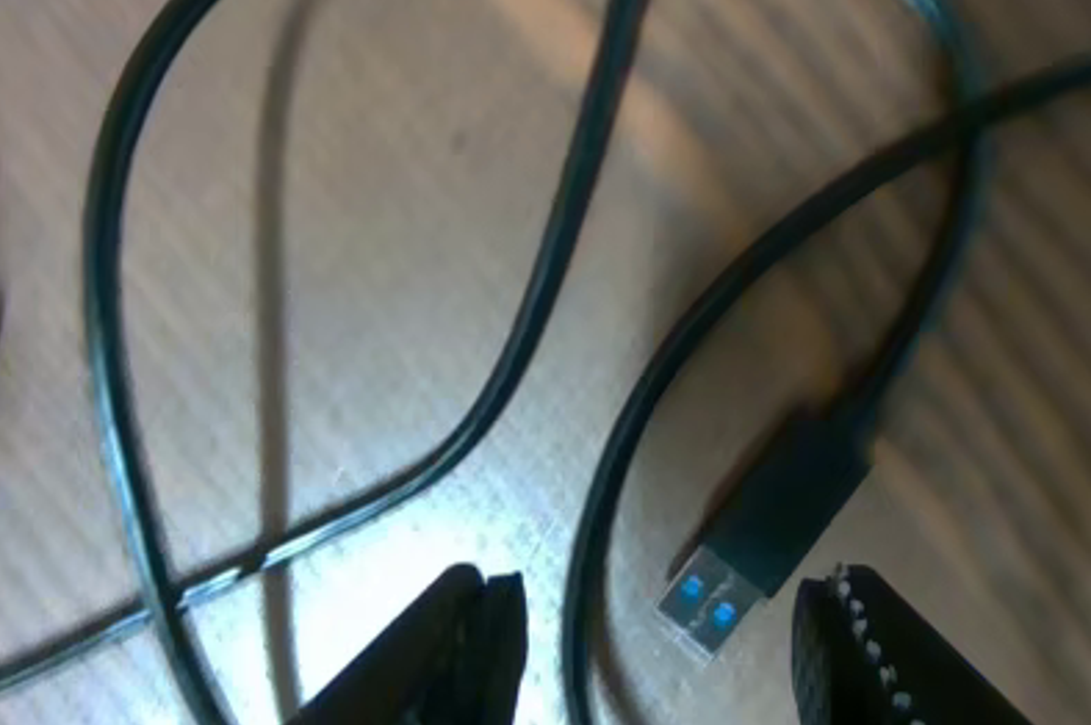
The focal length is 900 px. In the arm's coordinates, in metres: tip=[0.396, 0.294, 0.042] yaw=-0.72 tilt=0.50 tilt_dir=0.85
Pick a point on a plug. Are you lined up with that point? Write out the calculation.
Plug: at (798, 482)
Spot straight below the gripper: (653, 519)
Gap right in the image ≈ 0.022 m
Gap up in the image ≈ 0.006 m
Image right, in the arm's axes = (cos(yaw), sin(yaw)) = (cos(-0.72), sin(-0.72)) = (0.752, -0.659)
Image up, in the arm's axes = (-sin(yaw), cos(yaw)) = (0.659, 0.752)
Move = gap right × image right + gap up × image up = 0.022 × (0.752, -0.659) + 0.006 × (0.659, 0.752) = (0.020, -0.010) m
Target = tip + move = (0.396, 0.294) + (0.020, -0.010) = (0.416, 0.284) m
Length of the move = √(0.020² + (-0.010)²) = 0.022 m
Lined up (within 0.02 m)? 0.022 ≥ 0.02, so no
